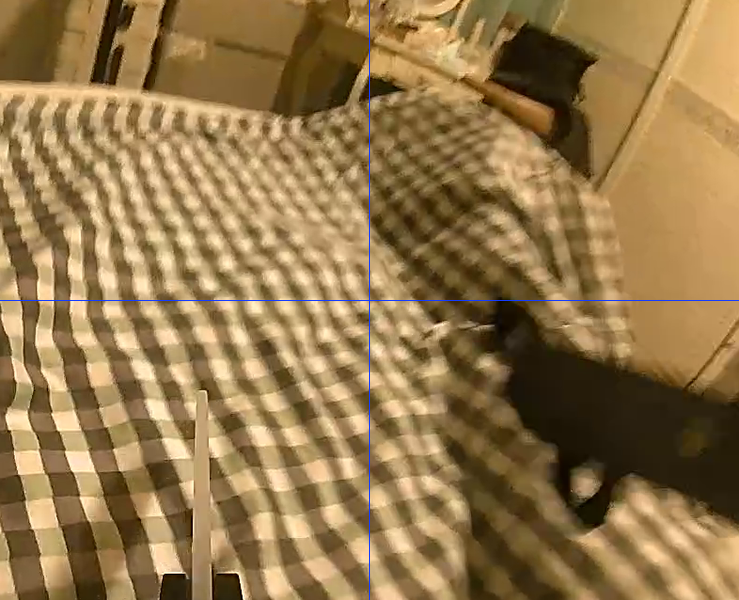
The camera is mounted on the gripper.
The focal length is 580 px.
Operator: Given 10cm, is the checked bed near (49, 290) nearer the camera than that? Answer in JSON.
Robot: {"value": false}
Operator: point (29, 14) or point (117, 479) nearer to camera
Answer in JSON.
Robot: {"value": "point (117, 479)"}
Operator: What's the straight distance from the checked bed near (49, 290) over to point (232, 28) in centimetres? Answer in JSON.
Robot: {"value_cm": 160.3}
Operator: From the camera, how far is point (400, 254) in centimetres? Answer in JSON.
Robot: {"value_cm": 40.5}
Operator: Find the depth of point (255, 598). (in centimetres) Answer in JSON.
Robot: {"value_cm": 16.4}
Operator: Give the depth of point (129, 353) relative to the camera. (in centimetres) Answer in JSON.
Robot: {"value_cm": 22.5}
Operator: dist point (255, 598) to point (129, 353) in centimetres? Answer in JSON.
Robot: {"value_cm": 11.6}
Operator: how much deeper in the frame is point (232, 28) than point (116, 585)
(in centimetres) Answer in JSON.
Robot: {"value_cm": 143.6}
